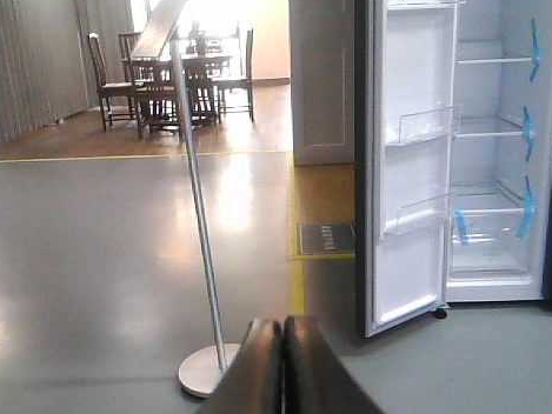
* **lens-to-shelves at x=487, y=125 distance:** 2.39m.
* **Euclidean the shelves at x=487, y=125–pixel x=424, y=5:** 0.93m.
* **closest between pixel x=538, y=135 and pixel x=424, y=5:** Pixel x=424, y=5.
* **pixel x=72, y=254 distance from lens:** 2.89m.
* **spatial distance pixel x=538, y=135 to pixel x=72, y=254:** 2.15m.
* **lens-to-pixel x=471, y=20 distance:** 2.29m.
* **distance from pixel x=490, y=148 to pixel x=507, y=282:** 0.60m.
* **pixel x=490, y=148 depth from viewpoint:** 2.41m.
